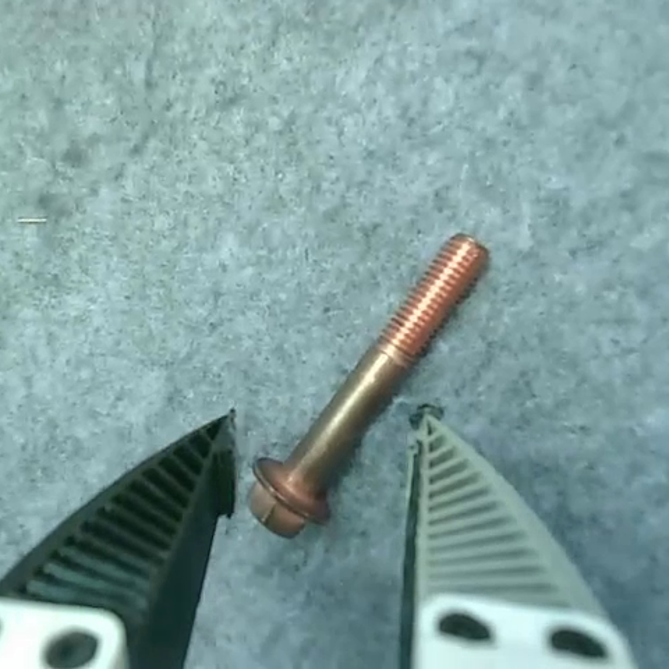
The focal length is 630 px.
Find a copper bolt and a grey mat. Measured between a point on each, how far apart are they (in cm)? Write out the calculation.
Copper bolt: pixel (364, 383), depth ~ 13.6 cm
Grey mat: pixel (94, 211), depth ~ 15.3 cm
Gap in the image plane ~ 7.5 cm
Depth gap = 15.3 - 13.6 = 1.7 cm
Total distance = sqrt(gap in the image plane**2 + depth gap**2) = sqrt(7.5**2 + 1.7**2) = 7.7 cm
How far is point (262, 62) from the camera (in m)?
0.14
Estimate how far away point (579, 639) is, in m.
0.07
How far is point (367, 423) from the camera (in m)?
0.14
